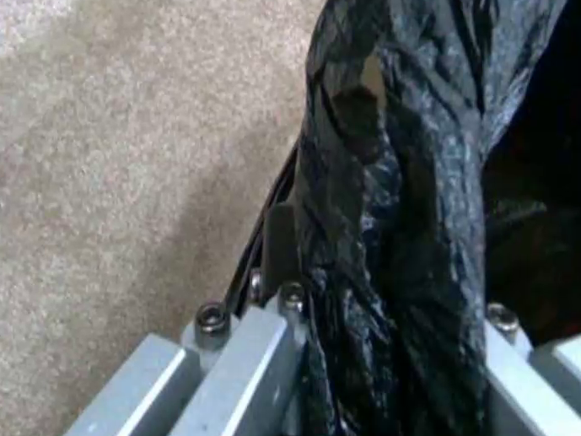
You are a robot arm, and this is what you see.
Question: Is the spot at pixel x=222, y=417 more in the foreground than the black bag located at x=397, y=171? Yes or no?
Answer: yes

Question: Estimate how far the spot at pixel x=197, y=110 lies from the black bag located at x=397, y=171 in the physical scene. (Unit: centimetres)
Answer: approximately 29.9 centimetres

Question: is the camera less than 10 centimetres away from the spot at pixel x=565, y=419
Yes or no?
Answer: yes

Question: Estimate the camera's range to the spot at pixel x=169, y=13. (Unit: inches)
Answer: approximately 14.7 inches

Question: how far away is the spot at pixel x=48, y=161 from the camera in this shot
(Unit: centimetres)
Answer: approximately 28.8 centimetres

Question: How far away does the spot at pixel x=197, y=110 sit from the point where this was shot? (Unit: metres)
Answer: approximately 0.361 metres

